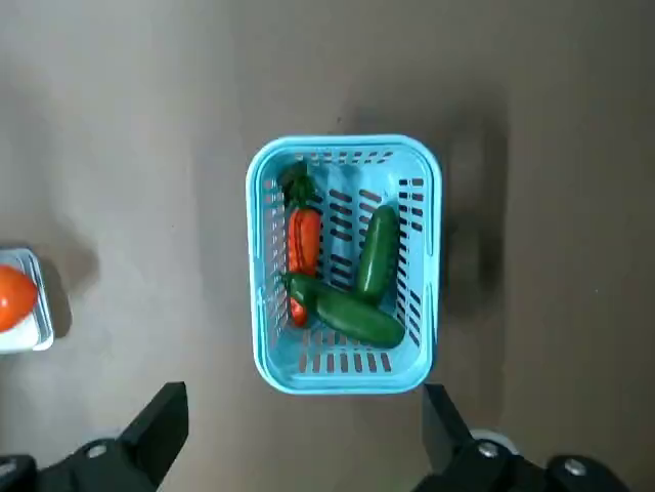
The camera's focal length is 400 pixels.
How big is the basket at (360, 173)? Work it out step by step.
Physical size: about 27.3 cm
Edges: (343, 137), (346, 393)
Size in pixels = sqrt((346 - 343)^2 + (393 - 137)^2) = 256 px
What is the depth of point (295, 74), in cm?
52.8
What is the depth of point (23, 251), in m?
0.549
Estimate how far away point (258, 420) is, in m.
0.608
